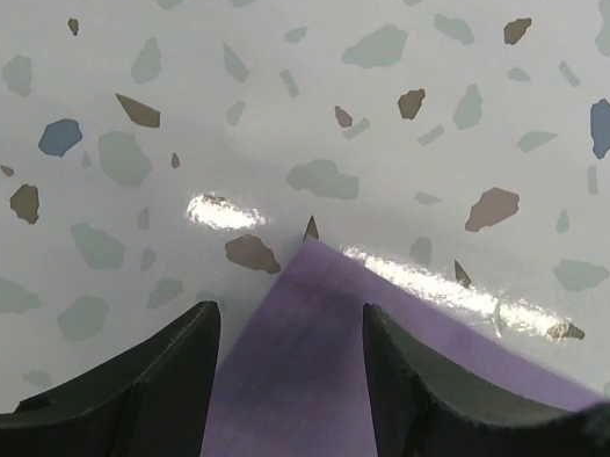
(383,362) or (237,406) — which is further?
(237,406)

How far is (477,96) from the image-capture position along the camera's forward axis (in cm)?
16.6

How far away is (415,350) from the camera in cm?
10.0

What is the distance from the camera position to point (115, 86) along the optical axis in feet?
0.537

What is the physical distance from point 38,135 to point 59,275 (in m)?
0.051

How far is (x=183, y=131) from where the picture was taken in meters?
0.164

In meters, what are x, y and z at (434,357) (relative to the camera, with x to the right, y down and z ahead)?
(0.028, 0.028, 0.096)

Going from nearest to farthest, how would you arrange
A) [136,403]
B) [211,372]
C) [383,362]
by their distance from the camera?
[136,403] < [383,362] < [211,372]

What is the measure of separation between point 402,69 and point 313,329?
10.1cm

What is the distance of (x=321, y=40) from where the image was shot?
0.543 ft

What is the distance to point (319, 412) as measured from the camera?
0.531ft

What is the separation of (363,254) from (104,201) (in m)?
0.095

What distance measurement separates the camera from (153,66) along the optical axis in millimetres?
164

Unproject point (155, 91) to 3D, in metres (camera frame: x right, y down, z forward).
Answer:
(-0.054, -0.049, 0.164)

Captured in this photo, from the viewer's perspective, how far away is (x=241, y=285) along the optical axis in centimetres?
16.3

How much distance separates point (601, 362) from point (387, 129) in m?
0.118

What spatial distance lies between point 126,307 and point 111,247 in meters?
0.022

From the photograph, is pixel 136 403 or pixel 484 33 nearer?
pixel 136 403

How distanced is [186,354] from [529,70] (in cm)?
15.5

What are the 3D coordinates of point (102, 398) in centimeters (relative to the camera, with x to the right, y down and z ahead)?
(-3.3, 2.8, 7.4)

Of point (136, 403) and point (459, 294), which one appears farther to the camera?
point (459, 294)

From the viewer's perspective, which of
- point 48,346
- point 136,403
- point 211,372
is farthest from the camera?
point 48,346

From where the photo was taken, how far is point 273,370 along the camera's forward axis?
0.162m
